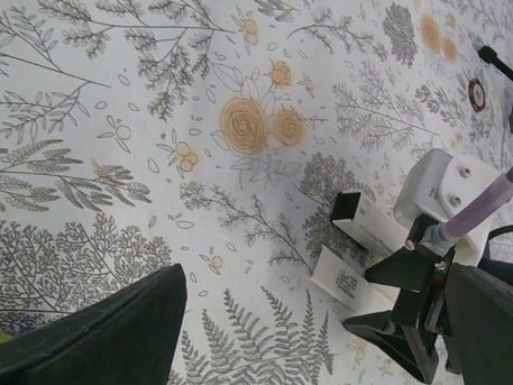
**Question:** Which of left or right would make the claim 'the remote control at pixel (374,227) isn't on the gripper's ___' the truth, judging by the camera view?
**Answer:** Left

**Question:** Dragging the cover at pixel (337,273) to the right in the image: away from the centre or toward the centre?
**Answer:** Away from the centre

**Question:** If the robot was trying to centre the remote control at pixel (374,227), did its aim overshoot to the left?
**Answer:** Yes

